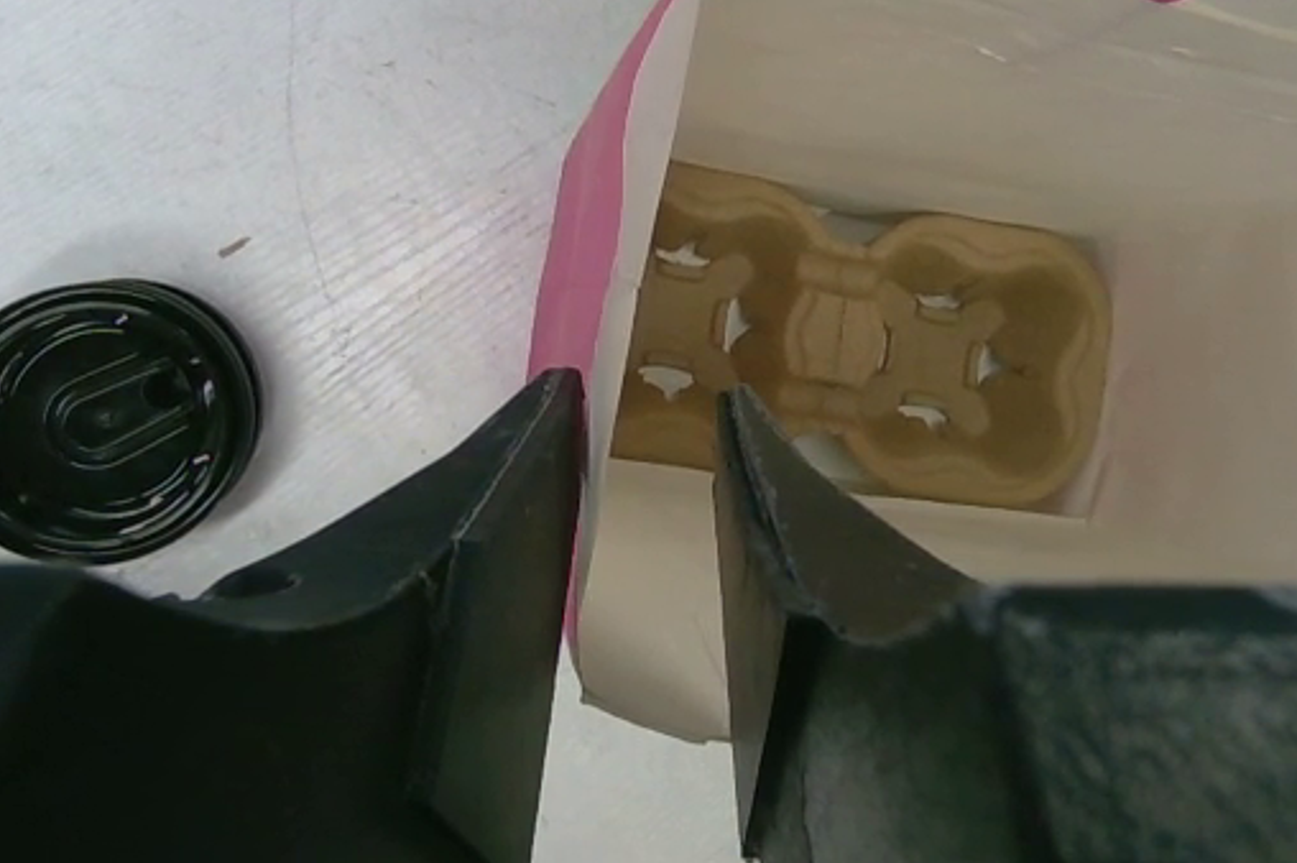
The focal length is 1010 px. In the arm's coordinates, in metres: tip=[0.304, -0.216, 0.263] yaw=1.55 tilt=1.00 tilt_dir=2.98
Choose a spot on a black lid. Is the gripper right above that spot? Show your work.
Black lid: at (98, 412)
Going straight down, the gripper lands at: (544, 392)
Error right in the picture: about -0.148 m
Error up in the picture: about -0.007 m
Picture right, in the arm's axes = (cos(yaw), sin(yaw)) = (cos(1.55), sin(1.55)) = (0.021, 1.000)
Picture up, in the arm's axes = (-sin(yaw), cos(yaw)) = (-1.000, 0.021)
Move = error right * picture right + error up * picture up = -0.148 * (0.021, 1.000) + (-0.007) * (-1.000, 0.021) = (0.004, -0.148) m
Target = tip + move = (0.304, -0.216) + (0.004, -0.148) = (0.308, -0.364) m
Distance to move = sqrt(0.004^2 + (-0.148)^2) = 0.148 m
Lined up (within 0.02 m)? 0.148 >= 0.02, so no
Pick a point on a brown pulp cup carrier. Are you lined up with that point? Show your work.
Brown pulp cup carrier: at (943, 348)
Going straight down, the gripper lands at: (544, 392)
Error right in the picture: about 0.149 m
Error up in the picture: about 0.018 m
Picture right, in the arm's axes = (cos(yaw), sin(yaw)) = (cos(1.55), sin(1.55)) = (0.021, 1.000)
Picture up, in the arm's axes = (-sin(yaw), cos(yaw)) = (-1.000, 0.021)
Move = error right * picture right + error up * picture up = 0.149 * (0.021, 1.000) + 0.018 * (-1.000, 0.021) = (-0.015, 0.149) m
Target = tip + move = (0.304, -0.216) + (-0.015, 0.149) = (0.289, -0.067) m
Distance to move = sqrt((-0.015)^2 + 0.149^2) = 0.150 m
Lined up (within 0.02 m)? 0.150 >= 0.02, so no
